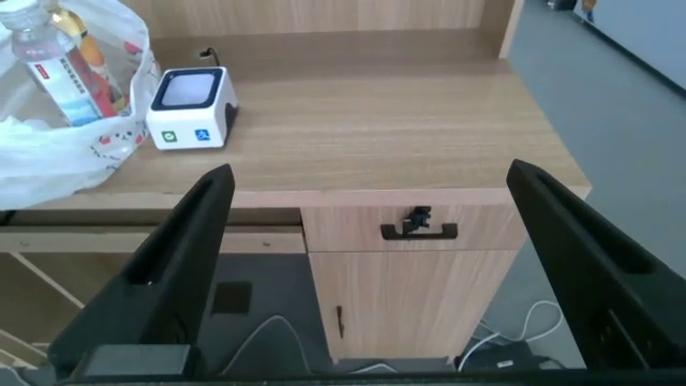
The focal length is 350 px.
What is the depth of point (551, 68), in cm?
228.6
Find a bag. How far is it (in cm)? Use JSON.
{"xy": [58, 160], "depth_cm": 42.2}
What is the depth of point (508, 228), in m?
0.523
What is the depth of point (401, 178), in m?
0.462
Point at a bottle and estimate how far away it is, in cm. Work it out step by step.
Location: (44, 47)
Edges: (34, 77), (75, 44)
Size in the image = √((75 − 34)² + (77 − 44)²) = 53 px
True size ≈ 7.3 cm
Distance from the camera = focal length × true size / size in the image = 350 × 7.3 / 53 = 48.2 cm
